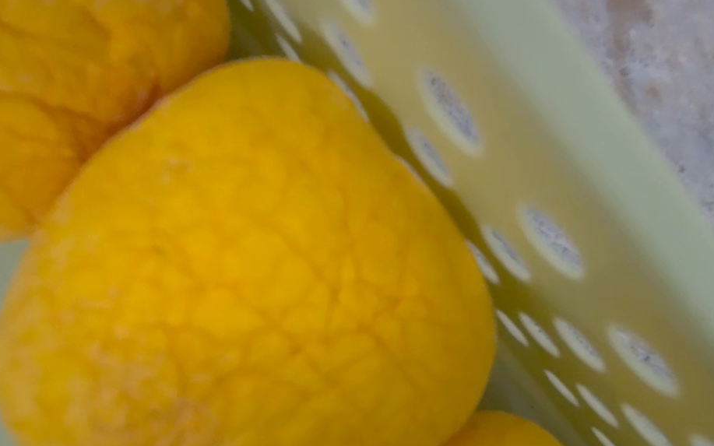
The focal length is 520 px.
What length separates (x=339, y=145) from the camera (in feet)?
0.213

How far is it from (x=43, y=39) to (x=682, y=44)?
0.126m

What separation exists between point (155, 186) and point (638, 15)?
0.375 feet

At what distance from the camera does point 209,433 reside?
59 mm

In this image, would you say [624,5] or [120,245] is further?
[624,5]

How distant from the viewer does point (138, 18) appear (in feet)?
0.250

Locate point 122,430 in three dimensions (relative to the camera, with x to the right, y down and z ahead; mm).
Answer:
(-24, 21, 60)

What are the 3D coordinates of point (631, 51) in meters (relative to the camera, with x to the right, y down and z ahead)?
(0.066, -0.038, 0.121)

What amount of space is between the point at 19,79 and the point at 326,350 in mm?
47

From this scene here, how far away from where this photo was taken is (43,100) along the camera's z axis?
7.4 cm

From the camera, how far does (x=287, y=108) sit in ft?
0.216

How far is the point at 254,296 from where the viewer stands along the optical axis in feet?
0.195

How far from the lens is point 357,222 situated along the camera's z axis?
6.2 cm

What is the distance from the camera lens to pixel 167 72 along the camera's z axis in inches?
3.09

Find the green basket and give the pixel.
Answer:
[560, 201]

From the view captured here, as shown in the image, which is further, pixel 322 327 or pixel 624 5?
pixel 624 5
